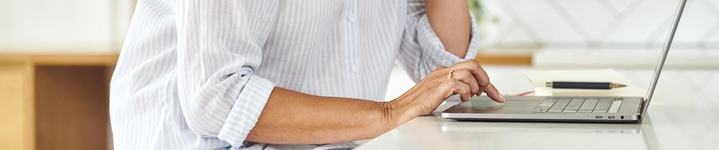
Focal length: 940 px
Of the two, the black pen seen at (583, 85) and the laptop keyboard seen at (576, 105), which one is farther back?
the black pen

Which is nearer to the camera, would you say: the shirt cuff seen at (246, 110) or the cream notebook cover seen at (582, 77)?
the shirt cuff

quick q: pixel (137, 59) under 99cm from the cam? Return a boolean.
false

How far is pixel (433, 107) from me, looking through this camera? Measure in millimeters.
1293mm

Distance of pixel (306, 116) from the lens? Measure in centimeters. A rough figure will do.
137cm

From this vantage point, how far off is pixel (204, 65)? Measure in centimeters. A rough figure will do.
133cm

